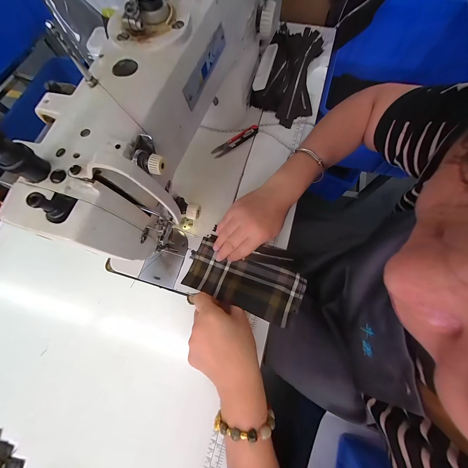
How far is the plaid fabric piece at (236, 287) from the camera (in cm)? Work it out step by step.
Edges: (194, 254), (302, 300)
Actual span ≈ 18.8 cm
Apparent span = √((302 - 194)² + (300 - 254)²) = 117 px
Focal length ≈ 200 px
Depth = focal length · actual span / apparent span = 200 · 18.8 / 117 = 32.1 cm
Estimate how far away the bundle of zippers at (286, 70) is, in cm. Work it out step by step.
Edges: (306, 27), (288, 128)
Actual span ≈ 22.2 cm
Apparent span = √((306 - 288)² + (128 - 27)²) = 103 px
Depth = focal length · actual span / apparent span = 200 · 22.2 / 103 = 43.1 cm
